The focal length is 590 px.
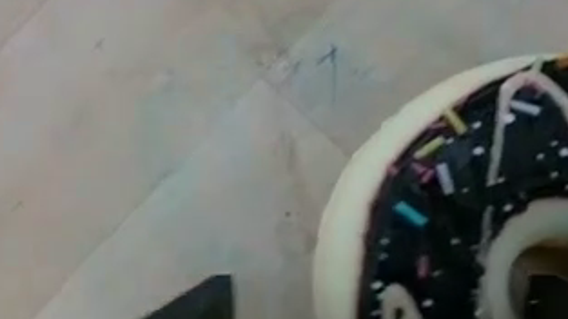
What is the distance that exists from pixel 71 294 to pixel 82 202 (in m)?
0.019

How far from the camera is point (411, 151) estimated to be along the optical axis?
0.092m

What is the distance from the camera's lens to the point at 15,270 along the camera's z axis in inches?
4.84

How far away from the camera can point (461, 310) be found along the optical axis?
0.085m

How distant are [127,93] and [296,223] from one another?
0.045 metres

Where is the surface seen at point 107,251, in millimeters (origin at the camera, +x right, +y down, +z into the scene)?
(-36, 19, 122)

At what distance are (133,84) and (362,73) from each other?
0.048 metres

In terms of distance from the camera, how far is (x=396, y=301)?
86mm

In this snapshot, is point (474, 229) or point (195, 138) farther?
point (195, 138)

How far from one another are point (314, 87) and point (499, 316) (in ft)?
0.198

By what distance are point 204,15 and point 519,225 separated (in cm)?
7.9

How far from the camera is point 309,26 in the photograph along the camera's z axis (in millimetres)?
127

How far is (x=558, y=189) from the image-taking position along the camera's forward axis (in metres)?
0.087

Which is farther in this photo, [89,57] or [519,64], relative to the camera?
[89,57]

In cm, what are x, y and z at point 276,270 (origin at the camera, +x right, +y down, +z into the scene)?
(-0.1, 2.3, 11.8)

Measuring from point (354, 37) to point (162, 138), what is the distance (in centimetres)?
4.6

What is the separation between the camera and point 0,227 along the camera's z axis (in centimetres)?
12.5

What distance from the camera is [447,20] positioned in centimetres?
12.5

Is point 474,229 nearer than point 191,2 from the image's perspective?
Yes

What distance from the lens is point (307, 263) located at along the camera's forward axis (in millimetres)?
118

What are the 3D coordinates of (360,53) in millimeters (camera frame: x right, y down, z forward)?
(16, -22, 125)
